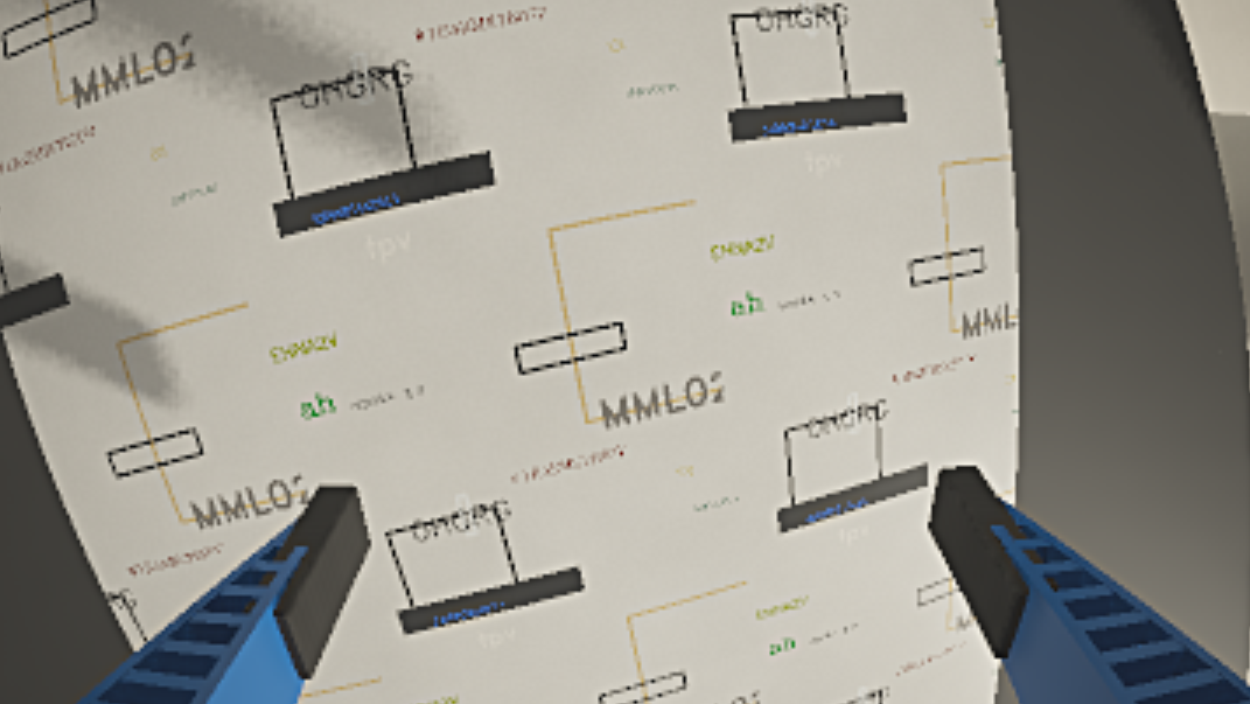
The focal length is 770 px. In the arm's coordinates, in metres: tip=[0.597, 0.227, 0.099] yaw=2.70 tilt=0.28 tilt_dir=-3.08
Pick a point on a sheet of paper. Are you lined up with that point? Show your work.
Sheet of paper: pixel (526, 264)
Going straight down, the gripper lands at: (607, 444)
Gap right in the image ≈ -0.014 m
Gap up in the image ≈ 0.036 m
Image right, in the arm's axes = (cos(yaw), sin(yaw)) = (cos(2.70), sin(2.70)) = (-0.904, 0.427)
Image up, in the arm's axes = (-sin(yaw), cos(yaw)) = (-0.427, -0.904)
Move = gap right · image right + gap up · image up = -0.014 · (-0.904, 0.427) + 0.036 · (-0.427, -0.904) = (-0.003, -0.039) m
Goal = tip + move = (0.597, 0.227) + (-0.003, -0.039) = (0.594, 0.188) m
Distance to move = √((-0.003)² + (-0.039)²) = 0.039 m
Lined up (within 0.02 m)? 0.039 ≥ 0.02, so no
